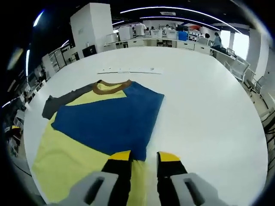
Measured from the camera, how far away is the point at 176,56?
0.44m

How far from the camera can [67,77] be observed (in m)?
0.46

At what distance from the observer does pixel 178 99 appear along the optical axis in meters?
0.20

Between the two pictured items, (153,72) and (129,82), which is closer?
(129,82)

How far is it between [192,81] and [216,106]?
0.12 m

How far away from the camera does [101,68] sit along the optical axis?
410 millimetres

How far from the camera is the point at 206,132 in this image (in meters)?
0.14

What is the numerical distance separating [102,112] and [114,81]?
14.3 cm

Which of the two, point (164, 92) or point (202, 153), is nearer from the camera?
point (202, 153)

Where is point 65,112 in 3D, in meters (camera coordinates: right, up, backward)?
(-0.231, -0.009, -0.200)

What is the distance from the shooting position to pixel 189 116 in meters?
0.17

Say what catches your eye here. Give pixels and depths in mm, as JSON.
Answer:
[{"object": "collar", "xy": [109, 87], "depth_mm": 256}, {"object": "blue sleeve", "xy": [107, 120], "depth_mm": 174}, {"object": "thin pale strip", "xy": [128, 70], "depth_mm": 337}]

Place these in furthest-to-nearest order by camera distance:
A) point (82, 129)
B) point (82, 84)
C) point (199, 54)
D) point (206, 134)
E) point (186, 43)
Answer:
1. point (186, 43)
2. point (199, 54)
3. point (82, 84)
4. point (82, 129)
5. point (206, 134)

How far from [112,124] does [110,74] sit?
0.830ft

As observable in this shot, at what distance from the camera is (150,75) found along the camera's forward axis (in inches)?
11.38

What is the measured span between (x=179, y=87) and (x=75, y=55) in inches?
146.93

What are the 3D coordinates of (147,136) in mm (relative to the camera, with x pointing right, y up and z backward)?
(9, -45, -145)

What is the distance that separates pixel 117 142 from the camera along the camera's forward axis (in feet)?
0.47
